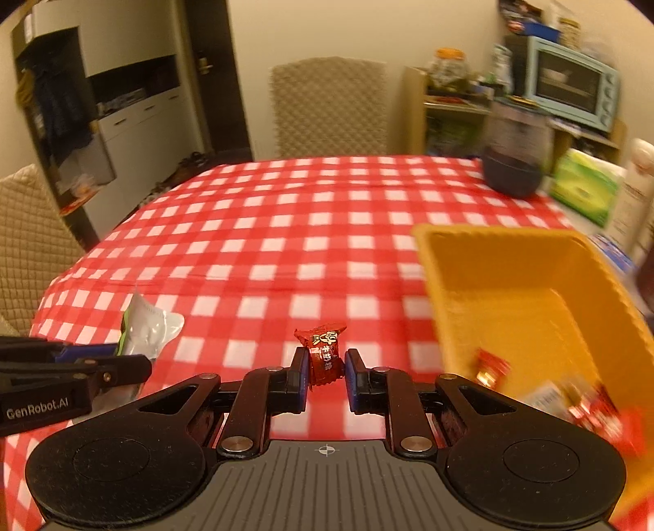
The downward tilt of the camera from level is 40°.
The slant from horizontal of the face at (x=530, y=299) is 3°.
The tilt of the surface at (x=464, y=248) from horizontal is 75°.
